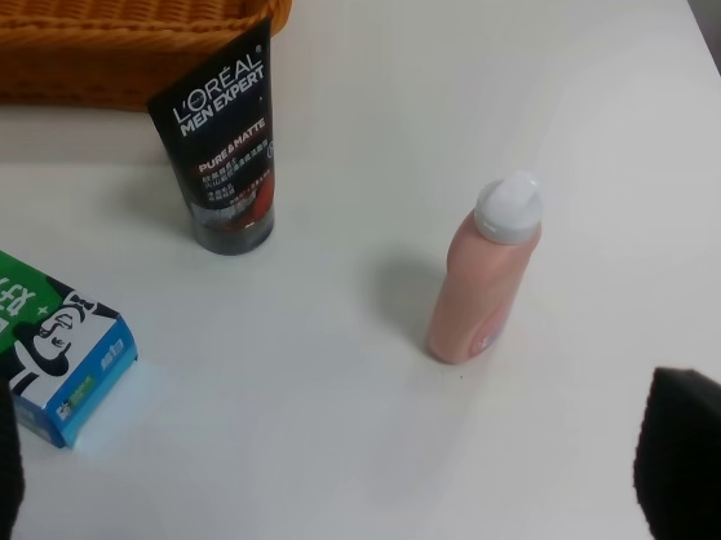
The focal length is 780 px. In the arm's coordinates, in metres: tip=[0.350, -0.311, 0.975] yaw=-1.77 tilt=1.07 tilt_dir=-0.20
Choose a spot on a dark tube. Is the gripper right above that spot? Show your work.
Dark tube: at (211, 116)
Where the gripper would land: below the picture
Gap right in the picture ~ -0.054 m
Gap up in the picture ~ 0.224 m
Picture right, in the arm's axes = (cos(yaw), sin(yaw)) = (cos(-1.77), sin(-1.77)) = (-0.198, -0.980)
Picture up, in the arm's axes = (-sin(yaw), cos(yaw)) = (0.980, -0.198)
Move = gap right * picture right + gap up * picture up = -0.054 * (-0.198, -0.980) + 0.224 * (0.980, -0.198) = (0.230, 0.009) m
Target = tip + move = (0.350, -0.311) + (0.230, 0.009) = (0.580, -0.302) m
Distance to move = sqrt(0.230**2 + 0.009**2) = 0.230 m
Lined up (within 0.02 m)? 0.230 >= 0.02, so no
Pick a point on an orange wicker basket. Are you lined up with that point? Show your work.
Orange wicker basket: at (48, 35)
Where the gripper would land: below the picture
Gap right in the picture ~ -0.149 m
Gap up in the picture ~ 0.299 m
Picture right, in the arm's axes = (cos(yaw), sin(yaw)) = (cos(-1.77), sin(-1.77)) = (-0.198, -0.980)
Picture up, in the arm's axes = (-sin(yaw), cos(yaw)) = (0.980, -0.198)
Move = gap right * picture right + gap up * picture up = -0.149 * (-0.198, -0.980) + 0.299 * (0.980, -0.198) = (0.323, 0.087) m
Target = tip + move = (0.350, -0.311) + (0.323, 0.087) = (0.673, -0.224) m
Distance to move = sqrt(0.323**2 + 0.087**2) = 0.335 m
Lined up (within 0.02 m)? 0.335 >= 0.02, so no
